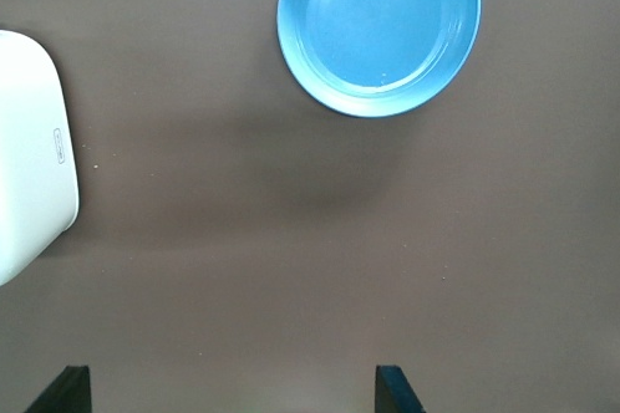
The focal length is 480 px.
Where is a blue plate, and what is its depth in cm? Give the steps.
Location: (379, 4)
Opposite edges: (278, 10), (479, 10)
Apparent size = 479 - 278 = 201 px
Real size ~ 19.6 cm
Depth = focal length * real size / apparent size = 480 * 19.6 / 201 = 46.8 cm
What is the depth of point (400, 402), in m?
0.124
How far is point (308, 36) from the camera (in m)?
0.497
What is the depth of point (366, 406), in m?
0.681
